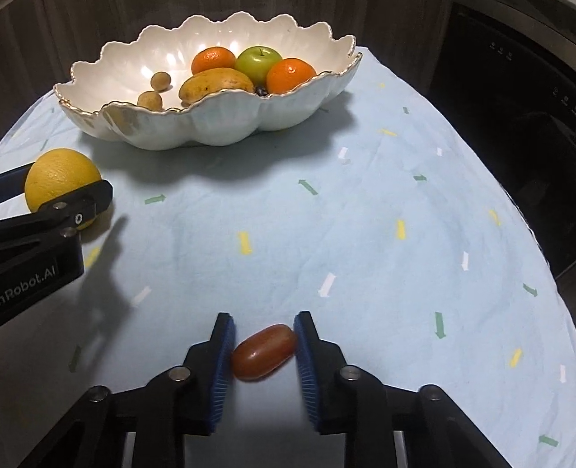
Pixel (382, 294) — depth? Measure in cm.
14 centimeters
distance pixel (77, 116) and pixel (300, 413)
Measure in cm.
22 centimeters
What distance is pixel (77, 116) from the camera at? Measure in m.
0.14 meters
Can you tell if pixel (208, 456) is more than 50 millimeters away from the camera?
Yes
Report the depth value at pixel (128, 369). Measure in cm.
10 centimeters
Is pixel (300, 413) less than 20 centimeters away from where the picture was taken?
Yes
